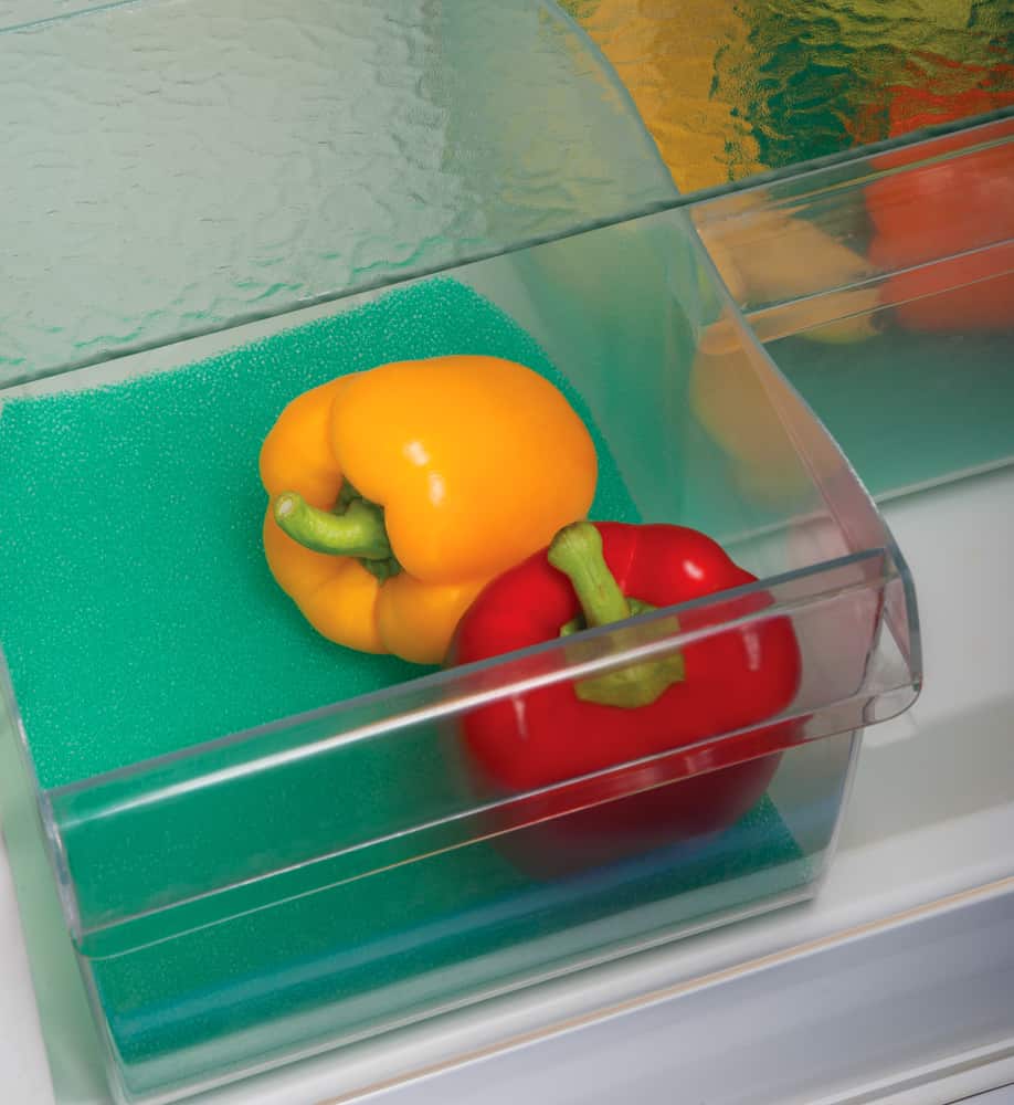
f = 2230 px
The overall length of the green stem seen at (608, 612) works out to 48 mm.
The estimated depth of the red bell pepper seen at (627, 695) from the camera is 525 mm.
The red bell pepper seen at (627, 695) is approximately 83 mm in width.
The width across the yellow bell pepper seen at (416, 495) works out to 91 mm.
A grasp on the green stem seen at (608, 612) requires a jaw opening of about 23 mm.
